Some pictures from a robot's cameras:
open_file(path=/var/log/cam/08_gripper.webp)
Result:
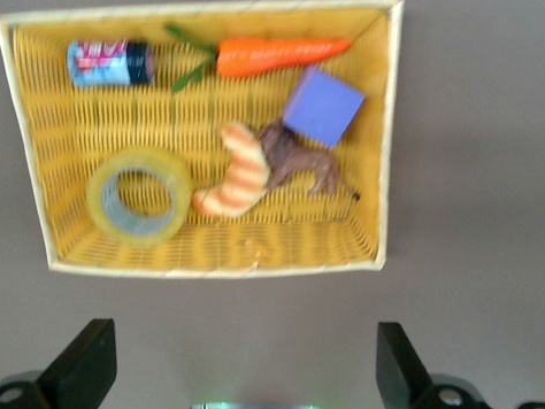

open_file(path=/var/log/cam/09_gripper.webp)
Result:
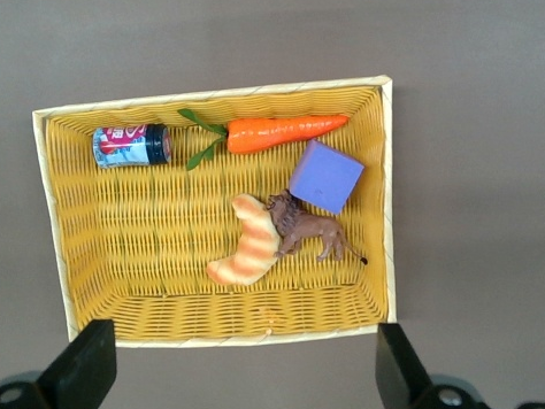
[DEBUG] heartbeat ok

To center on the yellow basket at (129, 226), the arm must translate left.
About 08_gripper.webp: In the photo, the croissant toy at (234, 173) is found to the left of the gripper.
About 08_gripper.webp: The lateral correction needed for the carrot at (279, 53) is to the right.
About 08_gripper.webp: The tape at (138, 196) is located 16.4 inches from the end effector's fingertips.
